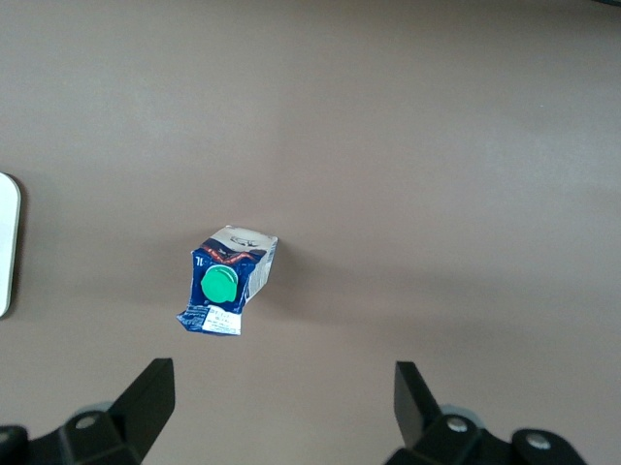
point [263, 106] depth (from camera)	0.513 metres
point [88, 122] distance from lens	0.514 metres
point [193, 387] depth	0.570 metres
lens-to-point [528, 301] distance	0.553 metres
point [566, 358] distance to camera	0.566 metres
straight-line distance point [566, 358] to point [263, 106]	0.585 metres
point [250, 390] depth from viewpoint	0.571 metres
